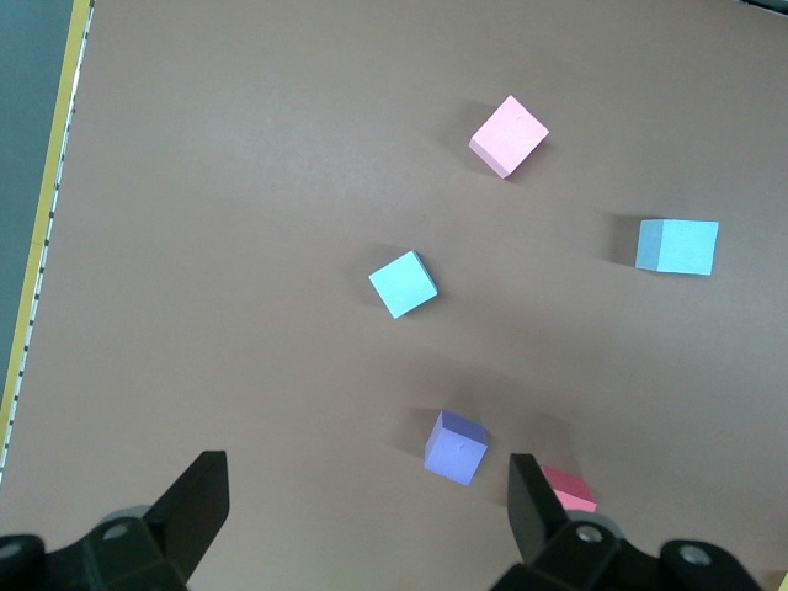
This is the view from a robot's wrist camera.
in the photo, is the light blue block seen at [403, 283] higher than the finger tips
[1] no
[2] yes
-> 2
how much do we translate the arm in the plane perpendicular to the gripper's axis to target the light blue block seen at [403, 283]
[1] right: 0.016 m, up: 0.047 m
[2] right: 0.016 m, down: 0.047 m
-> 1
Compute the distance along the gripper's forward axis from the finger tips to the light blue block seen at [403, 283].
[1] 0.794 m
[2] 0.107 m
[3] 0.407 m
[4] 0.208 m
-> 3
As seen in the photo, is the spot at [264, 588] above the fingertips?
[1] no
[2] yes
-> 1
